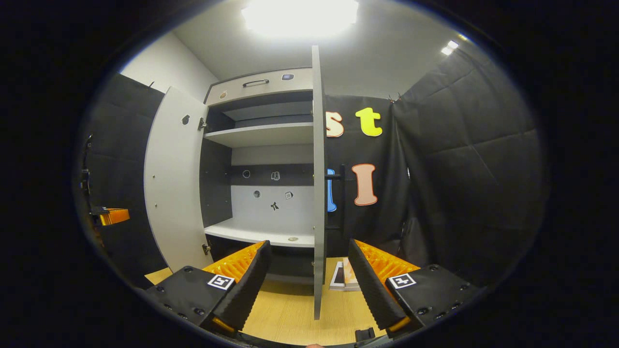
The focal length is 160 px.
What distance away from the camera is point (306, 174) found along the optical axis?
75.9 cm

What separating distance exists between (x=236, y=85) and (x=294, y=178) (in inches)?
23.16

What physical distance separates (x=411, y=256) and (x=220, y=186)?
123.7 centimetres

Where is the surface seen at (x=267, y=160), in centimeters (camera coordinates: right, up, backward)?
(-22.5, 10.0, -77.6)

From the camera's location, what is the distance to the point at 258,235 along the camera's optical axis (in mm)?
554

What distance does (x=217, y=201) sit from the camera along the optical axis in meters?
0.650

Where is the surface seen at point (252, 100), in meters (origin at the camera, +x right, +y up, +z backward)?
(-0.254, 0.375, -0.566)

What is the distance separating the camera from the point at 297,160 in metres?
0.765

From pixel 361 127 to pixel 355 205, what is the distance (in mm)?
620

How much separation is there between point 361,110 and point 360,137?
0.862ft

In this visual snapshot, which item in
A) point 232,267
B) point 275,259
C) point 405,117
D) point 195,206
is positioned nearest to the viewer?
point 232,267

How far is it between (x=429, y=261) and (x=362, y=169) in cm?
83.6

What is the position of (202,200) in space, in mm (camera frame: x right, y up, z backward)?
(-460, -110, -541)

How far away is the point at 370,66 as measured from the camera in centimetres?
103.8

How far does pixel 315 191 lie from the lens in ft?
0.731

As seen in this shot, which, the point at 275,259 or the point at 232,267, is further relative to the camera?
the point at 275,259

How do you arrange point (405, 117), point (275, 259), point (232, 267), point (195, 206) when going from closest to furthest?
point (232, 267) < point (195, 206) < point (275, 259) < point (405, 117)

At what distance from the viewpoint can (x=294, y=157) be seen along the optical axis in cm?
76.7

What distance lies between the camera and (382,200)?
976 millimetres

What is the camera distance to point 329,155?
103.4 centimetres

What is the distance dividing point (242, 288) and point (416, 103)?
112.1 cm

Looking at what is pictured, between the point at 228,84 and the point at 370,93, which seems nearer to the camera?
the point at 228,84

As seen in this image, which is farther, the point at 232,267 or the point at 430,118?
the point at 430,118
